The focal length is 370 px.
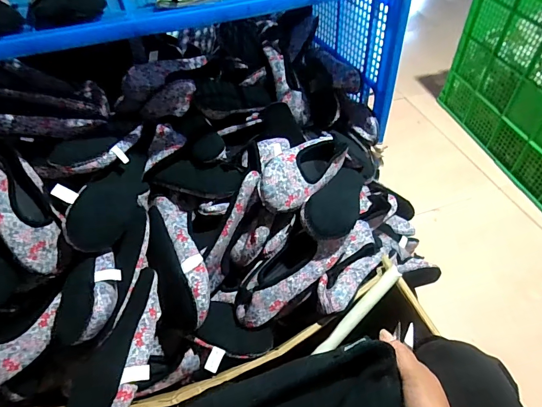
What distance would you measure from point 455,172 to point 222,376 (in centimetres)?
119.6

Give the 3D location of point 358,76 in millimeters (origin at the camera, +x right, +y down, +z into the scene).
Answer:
(217, -314, 896)

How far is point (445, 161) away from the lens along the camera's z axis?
1430mm

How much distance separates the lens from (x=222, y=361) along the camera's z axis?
59.2 cm

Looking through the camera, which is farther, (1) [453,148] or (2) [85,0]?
(1) [453,148]

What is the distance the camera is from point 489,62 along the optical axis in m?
1.39

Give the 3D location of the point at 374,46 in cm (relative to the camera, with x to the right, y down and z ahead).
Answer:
(24.5, -37.1, 85.2)

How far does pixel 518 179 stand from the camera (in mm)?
1297

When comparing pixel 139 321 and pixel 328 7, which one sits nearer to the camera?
pixel 139 321

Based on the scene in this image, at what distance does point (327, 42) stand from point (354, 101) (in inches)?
8.40

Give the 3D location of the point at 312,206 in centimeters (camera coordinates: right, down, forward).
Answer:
(7.4, 0.6, 63.8)

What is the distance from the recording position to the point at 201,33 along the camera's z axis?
36.92 inches

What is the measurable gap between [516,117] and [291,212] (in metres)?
1.09

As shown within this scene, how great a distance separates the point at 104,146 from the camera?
0.68 metres

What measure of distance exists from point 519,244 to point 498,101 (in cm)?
56.7

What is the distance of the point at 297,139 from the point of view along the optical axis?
86.2 centimetres

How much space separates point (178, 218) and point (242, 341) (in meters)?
0.26

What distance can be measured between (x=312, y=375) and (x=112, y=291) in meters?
0.38

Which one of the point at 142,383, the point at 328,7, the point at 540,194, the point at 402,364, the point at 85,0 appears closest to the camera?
the point at 402,364

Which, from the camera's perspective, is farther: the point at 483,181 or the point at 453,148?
the point at 453,148

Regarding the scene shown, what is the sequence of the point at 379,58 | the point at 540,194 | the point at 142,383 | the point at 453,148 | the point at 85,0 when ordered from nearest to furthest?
the point at 142,383, the point at 85,0, the point at 379,58, the point at 540,194, the point at 453,148

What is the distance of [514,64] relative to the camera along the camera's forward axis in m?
1.27

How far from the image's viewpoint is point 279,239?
690 millimetres
